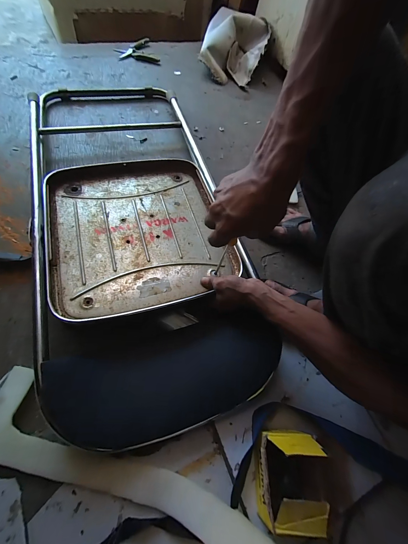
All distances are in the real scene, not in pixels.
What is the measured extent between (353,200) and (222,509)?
1.384 ft

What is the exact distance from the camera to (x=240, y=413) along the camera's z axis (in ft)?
1.432

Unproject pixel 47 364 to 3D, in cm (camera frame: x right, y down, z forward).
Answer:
(-24.7, 14.4, 34.8)

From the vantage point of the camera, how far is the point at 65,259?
443 millimetres

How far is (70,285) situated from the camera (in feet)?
1.382

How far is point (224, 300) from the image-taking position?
430 mm

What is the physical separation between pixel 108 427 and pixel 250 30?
1.329m

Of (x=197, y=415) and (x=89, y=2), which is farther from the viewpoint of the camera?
(x=89, y=2)

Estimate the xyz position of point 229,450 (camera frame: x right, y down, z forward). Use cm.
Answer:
(4.0, 30.3, 40.7)

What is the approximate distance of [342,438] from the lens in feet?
1.471

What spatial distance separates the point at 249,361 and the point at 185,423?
0.151 m

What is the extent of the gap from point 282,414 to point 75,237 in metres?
0.530

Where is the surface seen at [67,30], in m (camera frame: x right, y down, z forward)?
(-0.553, -0.971, 0.865)

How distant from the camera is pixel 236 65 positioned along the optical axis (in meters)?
0.887

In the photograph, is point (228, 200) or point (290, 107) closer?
point (290, 107)

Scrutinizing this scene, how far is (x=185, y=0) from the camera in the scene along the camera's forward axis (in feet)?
3.223

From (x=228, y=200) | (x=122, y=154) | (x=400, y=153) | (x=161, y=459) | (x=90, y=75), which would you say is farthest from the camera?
(x=90, y=75)

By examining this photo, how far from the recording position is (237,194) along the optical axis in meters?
0.268

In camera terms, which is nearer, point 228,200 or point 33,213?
point 228,200

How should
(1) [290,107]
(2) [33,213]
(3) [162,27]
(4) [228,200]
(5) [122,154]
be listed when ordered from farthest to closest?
(3) [162,27] → (5) [122,154] → (2) [33,213] → (4) [228,200] → (1) [290,107]

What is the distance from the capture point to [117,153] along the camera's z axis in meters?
0.640

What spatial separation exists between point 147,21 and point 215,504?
1557 millimetres

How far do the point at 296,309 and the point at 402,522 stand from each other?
37.6cm
